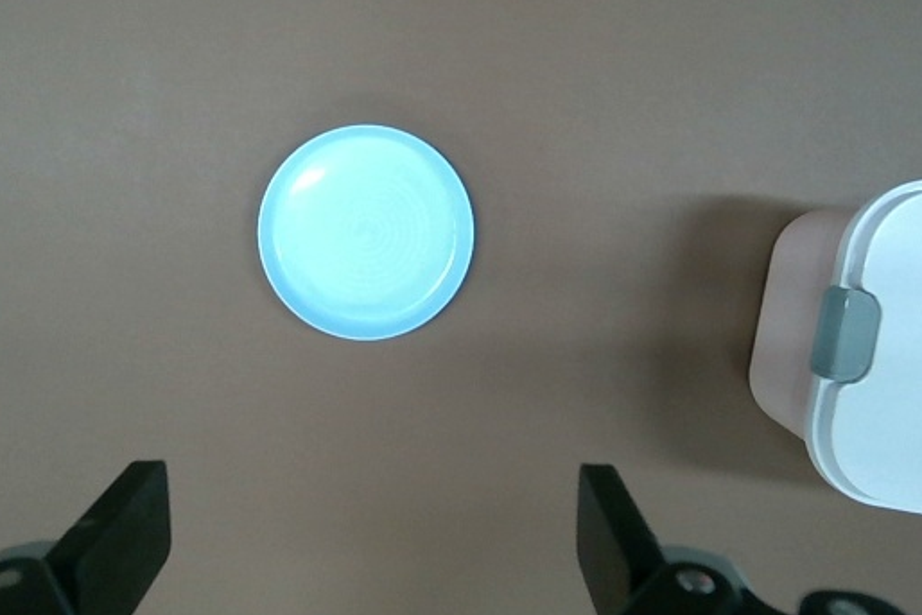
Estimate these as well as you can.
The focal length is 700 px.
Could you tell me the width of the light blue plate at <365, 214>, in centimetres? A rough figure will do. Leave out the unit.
18
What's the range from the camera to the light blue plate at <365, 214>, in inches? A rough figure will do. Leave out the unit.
24
